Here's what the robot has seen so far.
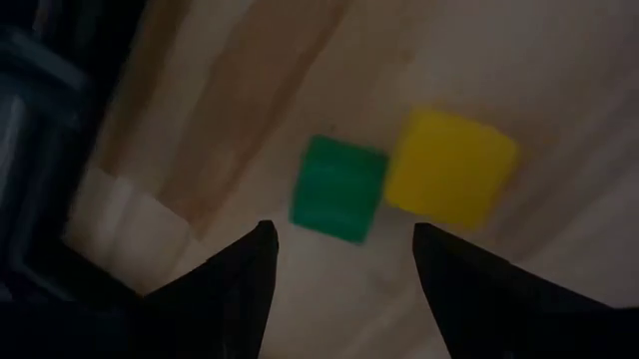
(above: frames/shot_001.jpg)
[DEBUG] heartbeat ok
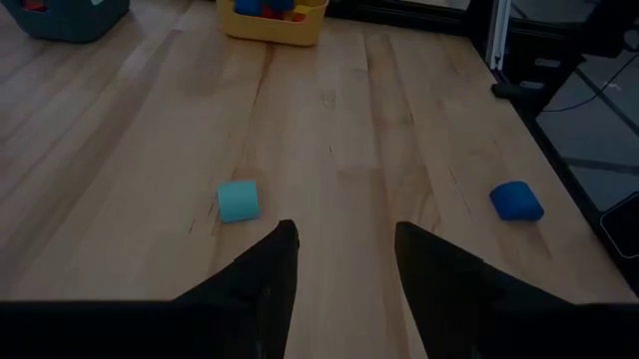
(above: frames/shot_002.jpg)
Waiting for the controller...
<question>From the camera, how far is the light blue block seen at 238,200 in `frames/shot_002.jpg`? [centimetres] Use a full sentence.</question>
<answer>The range from the camera to the light blue block seen at 238,200 in `frames/shot_002.jpg` is 24.9 cm.</answer>
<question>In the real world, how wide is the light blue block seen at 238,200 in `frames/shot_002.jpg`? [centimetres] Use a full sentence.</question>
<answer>From the image, the width of the light blue block seen at 238,200 in `frames/shot_002.jpg` is estimated at 3.0 cm.</answer>
